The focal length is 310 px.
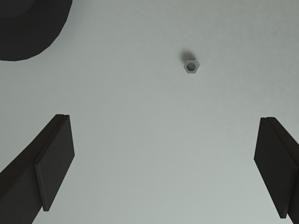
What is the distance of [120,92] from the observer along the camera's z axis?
33.6 cm

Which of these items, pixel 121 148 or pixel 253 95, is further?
pixel 121 148

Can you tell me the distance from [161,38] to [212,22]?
0.05 m

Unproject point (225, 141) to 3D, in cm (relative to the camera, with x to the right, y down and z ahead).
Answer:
(7.8, 3.1, 31.7)

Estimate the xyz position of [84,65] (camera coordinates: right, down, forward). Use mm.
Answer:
(-72, -51, 338)

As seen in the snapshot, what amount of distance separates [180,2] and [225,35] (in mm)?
49

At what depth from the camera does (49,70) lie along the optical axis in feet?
1.17

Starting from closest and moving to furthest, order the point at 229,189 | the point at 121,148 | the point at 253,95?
the point at 253,95, the point at 229,189, the point at 121,148

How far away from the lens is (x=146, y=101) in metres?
0.33

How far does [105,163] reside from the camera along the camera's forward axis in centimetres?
38.9

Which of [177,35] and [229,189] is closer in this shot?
[177,35]

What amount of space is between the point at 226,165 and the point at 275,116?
7.6cm

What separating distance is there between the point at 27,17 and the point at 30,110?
12.1 centimetres

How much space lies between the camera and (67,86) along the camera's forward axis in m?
0.36

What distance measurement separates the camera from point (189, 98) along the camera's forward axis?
12.23 inches

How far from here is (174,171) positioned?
0.36 metres

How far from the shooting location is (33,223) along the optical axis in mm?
501
